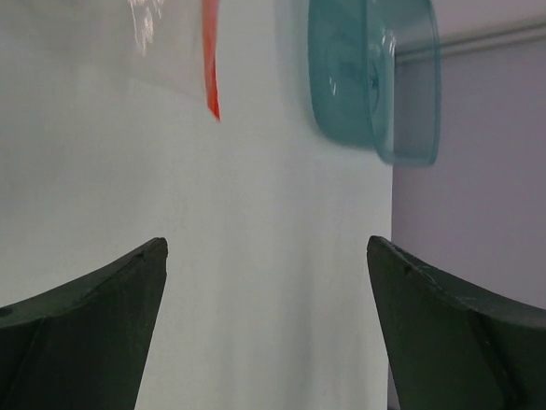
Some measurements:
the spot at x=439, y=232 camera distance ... 69.3 cm
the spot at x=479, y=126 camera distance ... 64.8 cm
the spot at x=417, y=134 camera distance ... 62.4 cm
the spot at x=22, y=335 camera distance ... 6.2 cm
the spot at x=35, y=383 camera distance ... 6.6 cm
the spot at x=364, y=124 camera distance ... 41.8 cm
